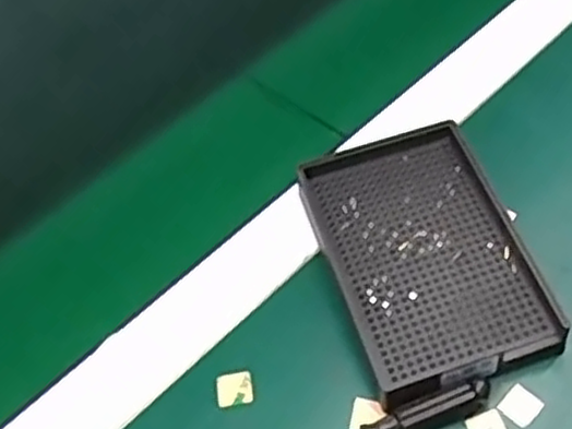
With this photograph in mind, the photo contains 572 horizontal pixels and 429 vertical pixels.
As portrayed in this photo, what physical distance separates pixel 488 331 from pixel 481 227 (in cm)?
5.8

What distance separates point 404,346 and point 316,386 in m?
0.045

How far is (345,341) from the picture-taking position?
0.375m

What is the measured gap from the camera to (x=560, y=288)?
1.255 ft

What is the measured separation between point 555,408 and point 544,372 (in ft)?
0.062

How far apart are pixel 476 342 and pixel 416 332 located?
0.028 meters

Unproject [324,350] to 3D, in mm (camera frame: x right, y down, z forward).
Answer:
(18, 64, 374)

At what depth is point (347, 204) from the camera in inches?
16.13

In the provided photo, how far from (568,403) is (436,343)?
0.064 meters

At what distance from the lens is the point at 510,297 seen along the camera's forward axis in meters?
0.365

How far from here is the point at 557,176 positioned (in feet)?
1.378

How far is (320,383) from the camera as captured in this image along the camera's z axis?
0.366 m

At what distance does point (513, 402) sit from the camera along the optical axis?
0.348m

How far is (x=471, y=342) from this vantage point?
0.354 meters

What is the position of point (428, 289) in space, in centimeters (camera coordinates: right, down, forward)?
(6.8, 3.6, 37.3)

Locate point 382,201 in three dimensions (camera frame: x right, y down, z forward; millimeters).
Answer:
(50, -7, 410)

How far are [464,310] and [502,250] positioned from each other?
3.8 cm

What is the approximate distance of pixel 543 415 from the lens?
34.2cm
